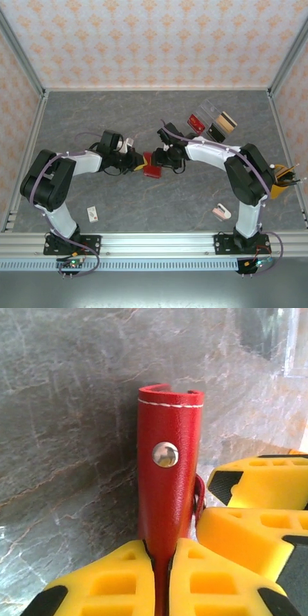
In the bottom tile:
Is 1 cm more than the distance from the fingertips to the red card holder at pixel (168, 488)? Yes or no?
No
